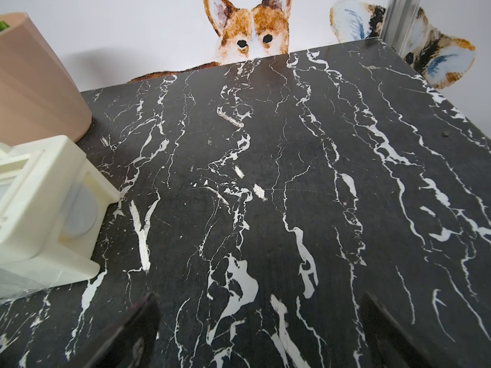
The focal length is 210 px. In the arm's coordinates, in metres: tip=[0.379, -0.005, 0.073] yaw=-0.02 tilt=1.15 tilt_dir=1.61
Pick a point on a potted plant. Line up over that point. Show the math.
Potted plant: pixel (29, 104)
Spot straight below the gripper: (272, 324)
Error right in the image: about -0.269 m
Error up in the image: about 0.194 m
Image right, in the arm's axes = (cos(yaw), sin(yaw)) = (cos(-0.02), sin(-0.02)) = (1.000, -0.020)
Image up, in the arm's axes = (-sin(yaw), cos(yaw)) = (0.020, 1.000)
Move = error right * image right + error up * image up = -0.269 * (1.000, -0.020) + 0.194 * (0.020, 1.000) = (-0.265, 0.199) m
Goal = tip + move = (0.379, -0.005) + (-0.265, 0.199) = (0.114, 0.194) m
Distance to move = sqrt((-0.265)^2 + 0.199^2) = 0.331 m
Lined up before moving (within 0.02 m)? 0.331 >= 0.02, so no
